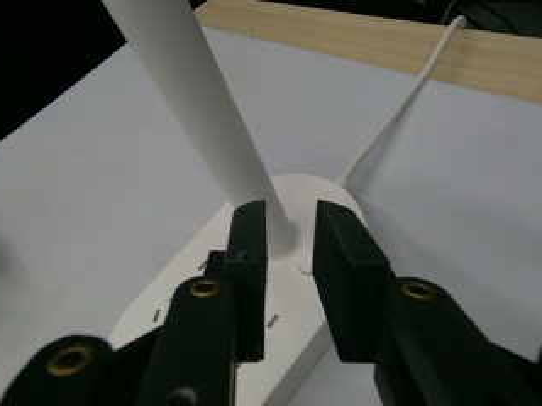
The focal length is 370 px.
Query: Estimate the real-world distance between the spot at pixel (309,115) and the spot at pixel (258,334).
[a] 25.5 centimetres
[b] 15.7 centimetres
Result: [a]
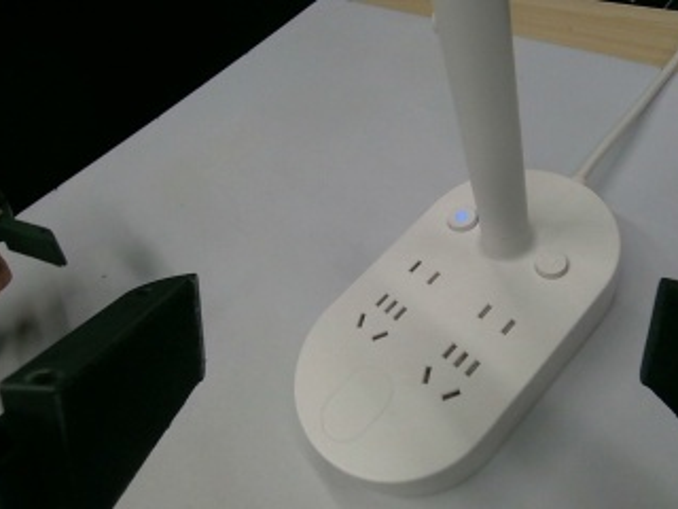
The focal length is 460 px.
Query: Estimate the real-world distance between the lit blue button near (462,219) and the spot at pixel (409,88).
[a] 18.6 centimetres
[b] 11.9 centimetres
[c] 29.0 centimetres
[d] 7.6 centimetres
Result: [a]
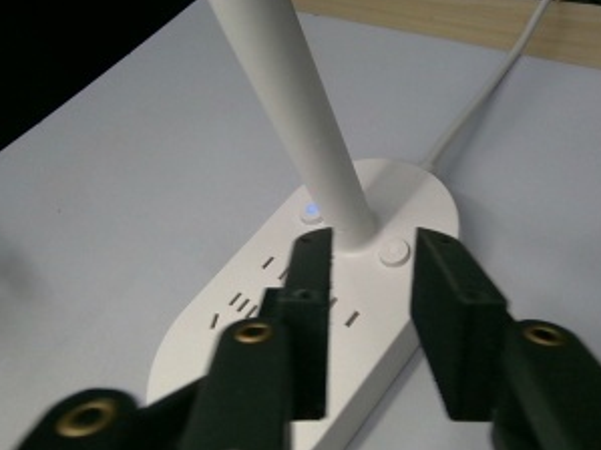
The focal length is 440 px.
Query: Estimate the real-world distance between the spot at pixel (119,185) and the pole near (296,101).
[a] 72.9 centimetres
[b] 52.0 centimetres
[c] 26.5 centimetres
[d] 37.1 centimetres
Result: [c]
